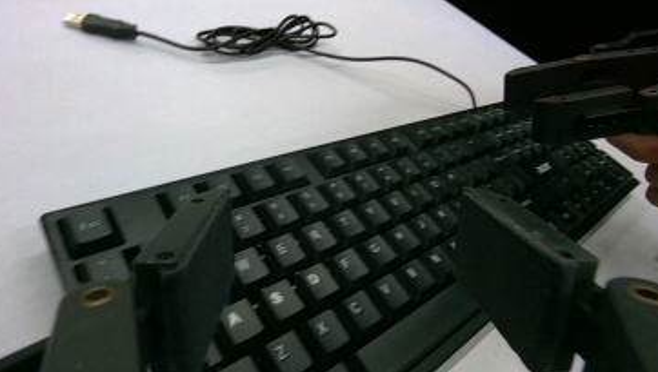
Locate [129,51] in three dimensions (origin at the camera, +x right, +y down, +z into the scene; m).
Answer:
(-0.139, -0.094, 0.269)

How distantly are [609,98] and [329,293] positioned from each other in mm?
165

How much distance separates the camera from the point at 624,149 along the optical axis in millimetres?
244

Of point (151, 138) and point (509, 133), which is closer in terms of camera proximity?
point (151, 138)

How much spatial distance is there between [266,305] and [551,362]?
10.3 centimetres

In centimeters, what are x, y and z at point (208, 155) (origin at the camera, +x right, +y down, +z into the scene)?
(-7.0, -1.8, 22.6)

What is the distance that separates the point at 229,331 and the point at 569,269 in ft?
0.362

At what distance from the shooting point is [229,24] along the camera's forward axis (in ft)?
1.138

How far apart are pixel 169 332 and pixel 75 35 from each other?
27.4 cm

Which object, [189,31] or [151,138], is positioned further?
[189,31]

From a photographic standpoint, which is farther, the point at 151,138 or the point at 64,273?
the point at 151,138

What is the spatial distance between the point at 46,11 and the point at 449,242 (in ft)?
1.018

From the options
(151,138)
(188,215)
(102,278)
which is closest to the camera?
(188,215)

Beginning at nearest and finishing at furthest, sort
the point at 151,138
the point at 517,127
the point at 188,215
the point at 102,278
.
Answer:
the point at 188,215 < the point at 102,278 < the point at 151,138 < the point at 517,127

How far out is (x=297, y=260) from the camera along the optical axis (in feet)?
0.555

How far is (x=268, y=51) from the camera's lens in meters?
0.335

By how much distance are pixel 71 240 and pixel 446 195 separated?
0.635ft

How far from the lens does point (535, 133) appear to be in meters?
0.204

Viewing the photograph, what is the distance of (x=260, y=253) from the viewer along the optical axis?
0.560ft

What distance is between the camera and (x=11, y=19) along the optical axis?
25.1cm

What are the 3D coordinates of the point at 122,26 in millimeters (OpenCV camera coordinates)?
(-145, -113, 271)

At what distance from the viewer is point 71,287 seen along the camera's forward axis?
0.437ft

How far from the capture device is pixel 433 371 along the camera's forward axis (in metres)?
0.163
